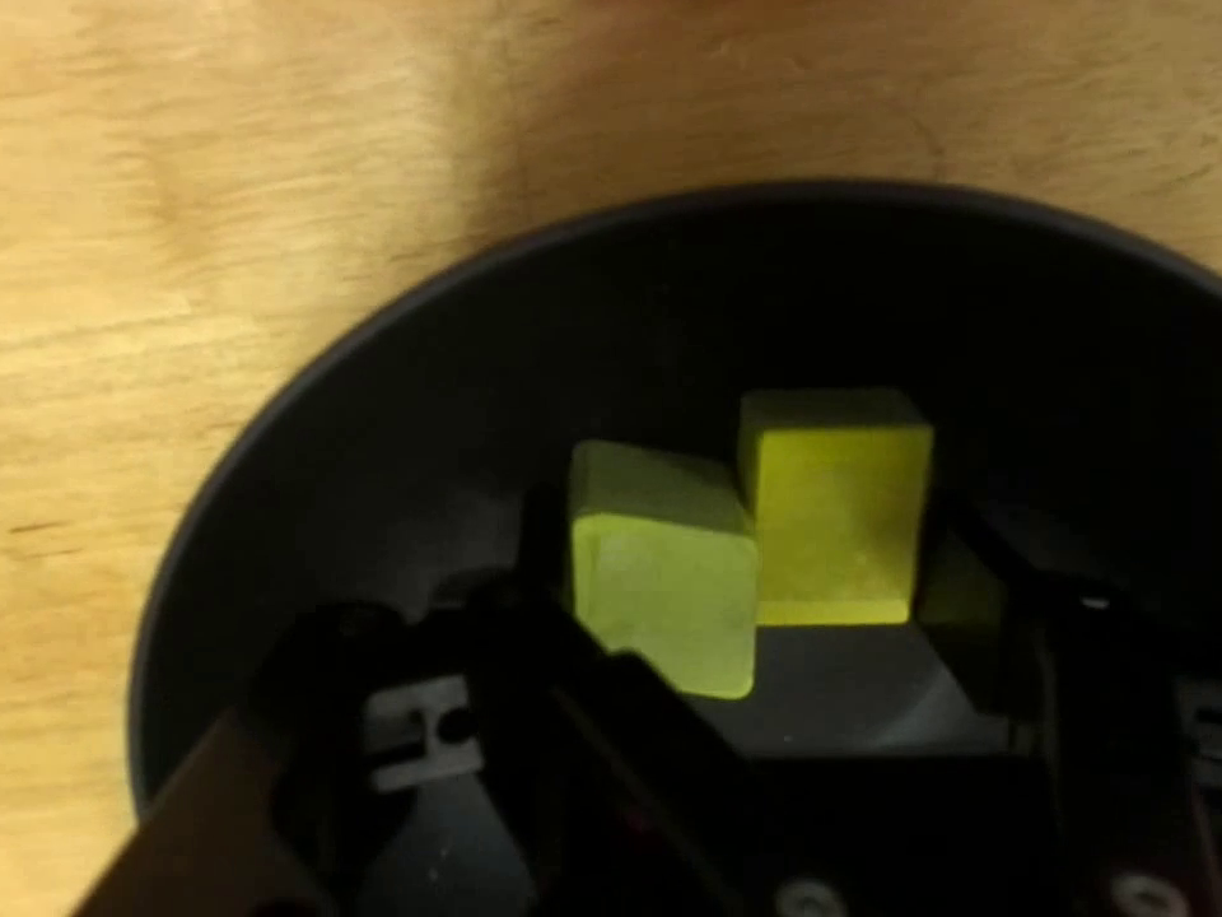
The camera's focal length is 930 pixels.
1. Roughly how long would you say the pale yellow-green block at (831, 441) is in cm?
3.9
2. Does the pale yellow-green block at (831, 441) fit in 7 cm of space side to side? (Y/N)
Y
